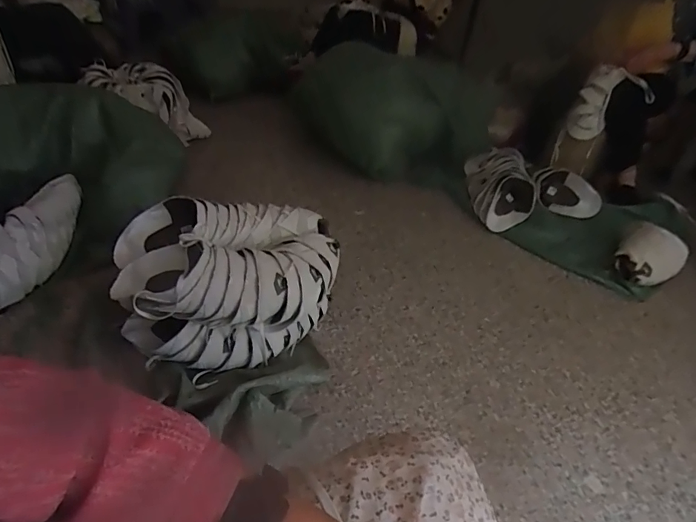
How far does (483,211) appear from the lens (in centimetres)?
164.5

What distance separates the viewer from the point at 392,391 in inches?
39.90

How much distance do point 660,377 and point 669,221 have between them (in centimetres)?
91.9

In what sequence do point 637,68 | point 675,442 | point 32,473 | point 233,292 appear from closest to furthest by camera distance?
point 32,473 → point 233,292 → point 675,442 → point 637,68

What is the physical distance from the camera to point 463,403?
1.020m

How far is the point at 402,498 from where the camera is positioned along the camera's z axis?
379 mm

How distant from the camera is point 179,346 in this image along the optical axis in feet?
3.084

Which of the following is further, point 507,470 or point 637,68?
point 637,68

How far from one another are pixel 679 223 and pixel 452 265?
1.041 metres

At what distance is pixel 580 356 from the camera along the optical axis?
3.858ft

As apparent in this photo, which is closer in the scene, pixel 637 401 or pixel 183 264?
pixel 183 264

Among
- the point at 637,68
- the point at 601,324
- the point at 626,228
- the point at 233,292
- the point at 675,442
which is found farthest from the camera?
the point at 637,68

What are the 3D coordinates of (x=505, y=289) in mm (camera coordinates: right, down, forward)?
(457, 84, 1363)

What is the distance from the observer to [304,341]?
108.6cm

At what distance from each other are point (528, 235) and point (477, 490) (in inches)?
51.91

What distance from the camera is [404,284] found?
1328 mm

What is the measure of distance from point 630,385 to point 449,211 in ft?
2.610

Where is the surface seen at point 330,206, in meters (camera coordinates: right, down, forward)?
(-0.066, -0.195, 1.636)

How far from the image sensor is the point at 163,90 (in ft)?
5.725

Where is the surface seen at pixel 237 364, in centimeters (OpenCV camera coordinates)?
(-24.0, 22.3, 96.6)

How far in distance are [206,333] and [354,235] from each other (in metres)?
0.694

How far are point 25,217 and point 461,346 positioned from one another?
1.164 metres

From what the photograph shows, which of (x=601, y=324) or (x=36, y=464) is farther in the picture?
(x=601, y=324)
